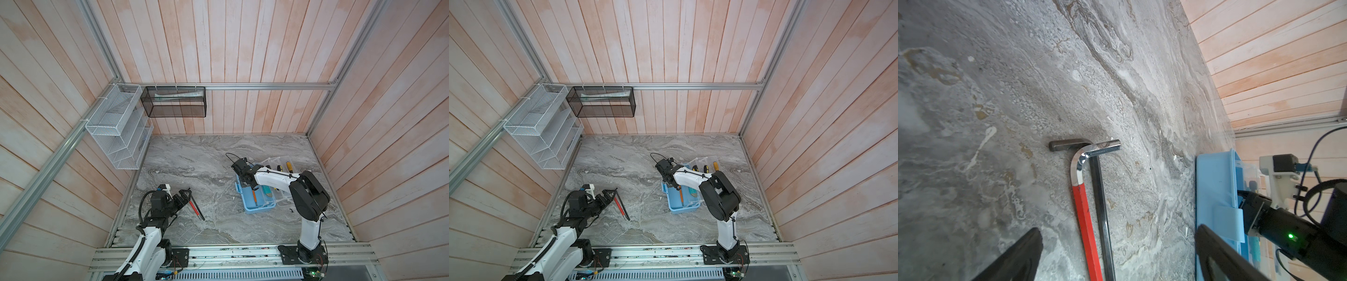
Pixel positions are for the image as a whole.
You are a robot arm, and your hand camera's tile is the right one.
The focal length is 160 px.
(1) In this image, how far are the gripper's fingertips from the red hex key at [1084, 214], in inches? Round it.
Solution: My estimate: 2in.
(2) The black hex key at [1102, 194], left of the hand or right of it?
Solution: Left, judging by the image.
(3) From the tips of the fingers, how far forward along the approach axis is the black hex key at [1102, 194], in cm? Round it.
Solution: It's 6cm.
